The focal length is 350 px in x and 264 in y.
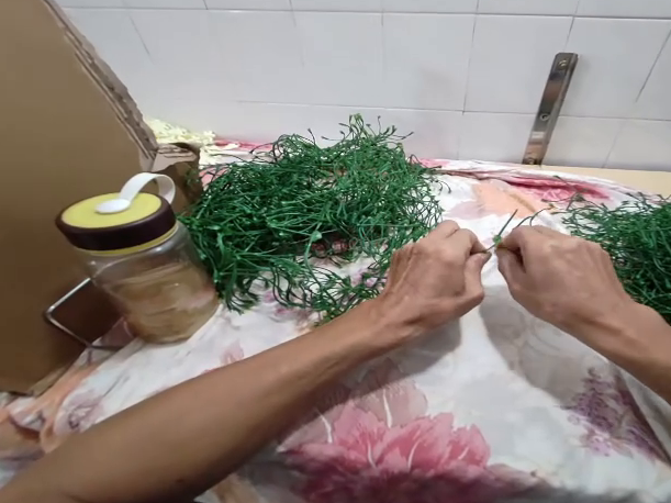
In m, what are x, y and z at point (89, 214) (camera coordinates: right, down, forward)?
(-0.165, -0.039, 0.289)

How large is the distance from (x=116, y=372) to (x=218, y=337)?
0.081 m

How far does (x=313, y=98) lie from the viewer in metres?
0.644

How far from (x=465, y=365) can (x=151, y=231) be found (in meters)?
0.297

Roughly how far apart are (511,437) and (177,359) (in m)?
0.295

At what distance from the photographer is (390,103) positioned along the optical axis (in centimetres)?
60.5

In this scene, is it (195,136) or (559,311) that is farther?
(195,136)

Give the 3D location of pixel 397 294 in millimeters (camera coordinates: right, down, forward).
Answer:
(53, 45, 296)

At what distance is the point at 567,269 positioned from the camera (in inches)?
9.65

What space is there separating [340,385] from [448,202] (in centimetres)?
34.8

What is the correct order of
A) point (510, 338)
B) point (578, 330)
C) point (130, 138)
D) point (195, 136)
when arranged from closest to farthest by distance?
point (578, 330) < point (510, 338) < point (130, 138) < point (195, 136)

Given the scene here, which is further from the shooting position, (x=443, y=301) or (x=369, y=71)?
(x=369, y=71)

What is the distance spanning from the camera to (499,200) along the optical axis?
1.665 feet

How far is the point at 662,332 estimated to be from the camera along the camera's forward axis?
224 mm

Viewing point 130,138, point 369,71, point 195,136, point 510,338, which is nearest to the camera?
point 510,338

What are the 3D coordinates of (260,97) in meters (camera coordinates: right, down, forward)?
(-0.143, -0.398, 0.682)

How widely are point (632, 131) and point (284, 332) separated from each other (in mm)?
709

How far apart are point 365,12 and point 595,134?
493mm

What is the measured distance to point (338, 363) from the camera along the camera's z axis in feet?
0.929

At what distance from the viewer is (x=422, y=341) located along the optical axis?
35.3 cm

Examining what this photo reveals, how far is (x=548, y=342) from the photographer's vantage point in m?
0.325

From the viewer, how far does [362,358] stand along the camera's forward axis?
0.286m

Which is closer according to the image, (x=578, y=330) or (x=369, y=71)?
(x=578, y=330)
